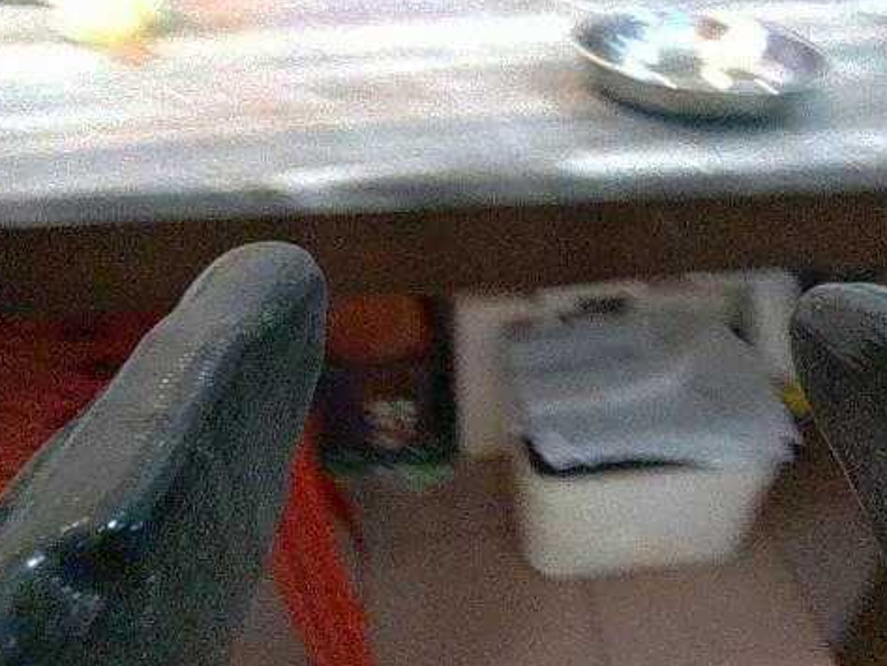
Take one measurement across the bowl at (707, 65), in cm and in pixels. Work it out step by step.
Physical span: about 14.8 cm
Endpoints: (587, 61), (826, 69)
Apparent span = sqrt((826 - 587)^2 + (69 - 61)^2) = 239 px
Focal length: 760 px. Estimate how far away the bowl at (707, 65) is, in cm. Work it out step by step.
Distance from the camera = focal length * physical span / apparent span = 760 * 14.8 / 239 = 47.1 cm
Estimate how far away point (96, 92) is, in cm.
47.1
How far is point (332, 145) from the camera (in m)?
0.41
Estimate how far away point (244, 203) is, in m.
0.37
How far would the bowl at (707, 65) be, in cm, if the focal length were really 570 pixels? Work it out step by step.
Distance from the camera = focal length * physical span / apparent span = 570 * 14.8 / 239 = 35.3 cm
